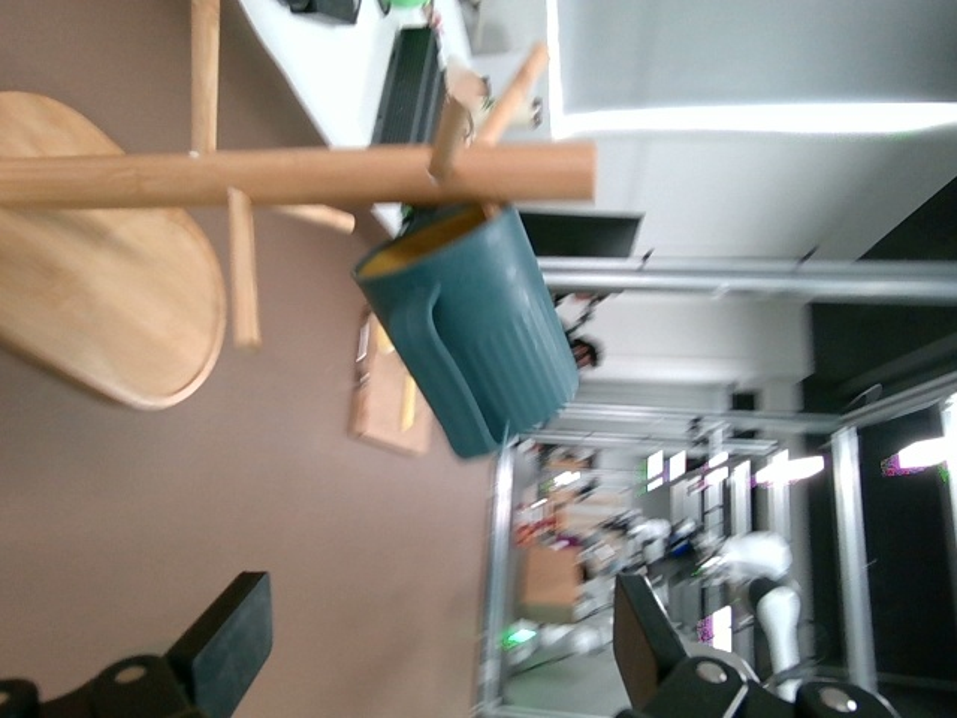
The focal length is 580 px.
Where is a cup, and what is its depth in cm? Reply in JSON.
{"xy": [456, 292], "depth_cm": 21.3}
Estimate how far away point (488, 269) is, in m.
0.213
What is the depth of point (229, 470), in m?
0.485
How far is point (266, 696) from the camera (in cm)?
55.4
